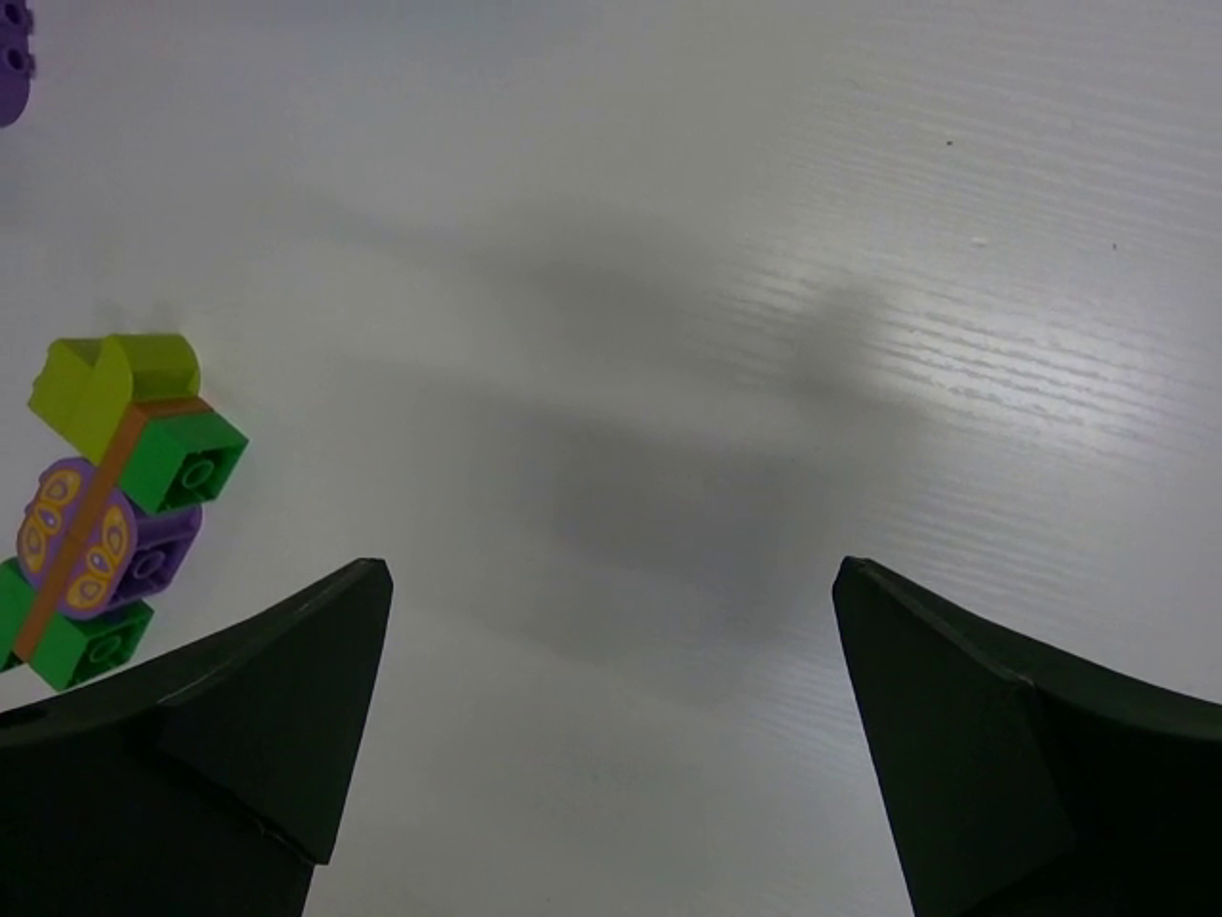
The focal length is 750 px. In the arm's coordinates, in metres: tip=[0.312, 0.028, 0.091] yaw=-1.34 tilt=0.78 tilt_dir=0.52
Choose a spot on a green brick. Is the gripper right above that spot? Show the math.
Green brick: at (180, 467)
Going straight down, the gripper lands at: (699, 496)
Gap right in the image ≈ -0.188 m
Gap up in the image ≈ 0.008 m
Image right, in the arm's axes = (cos(yaw), sin(yaw)) = (cos(-1.34), sin(-1.34)) = (0.229, -0.973)
Image up, in the arm's axes = (-sin(yaw), cos(yaw)) = (0.973, 0.229)
Move = gap right × image right + gap up × image up = -0.188 × (0.229, -0.973) + 0.008 × (0.973, 0.229) = (-0.035, 0.185) m
Target = tip + move = (0.312, 0.028) + (-0.035, 0.185) = (0.277, 0.213) m
Length of the move = √((-0.035)² + 0.185²) = 0.188 m
Lined up (within 0.02 m)? 0.188 ≥ 0.02, so no
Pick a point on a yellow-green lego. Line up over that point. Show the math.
Yellow-green lego: at (90, 377)
Going straight down, the gripper lands at: (699, 496)
Gap right in the image ≈ -0.217 m
Gap up in the image ≈ 0.041 m
Image right, in the arm's axes = (cos(yaw), sin(yaw)) = (cos(-1.34), sin(-1.34)) = (0.229, -0.973)
Image up, in the arm's axes = (-sin(yaw), cos(yaw)) = (0.973, 0.229)
Move = gap right × image right + gap up × image up = -0.217 × (0.229, -0.973) + 0.041 × (0.973, 0.229) = (-0.010, 0.221) m
Target = tip + move = (0.312, 0.028) + (-0.010, 0.221) = (0.302, 0.249) m
Length of the move = √((-0.010)² + 0.221²) = 0.221 m
Lined up already (within 0.02 m)? 0.221 ≥ 0.02, so no
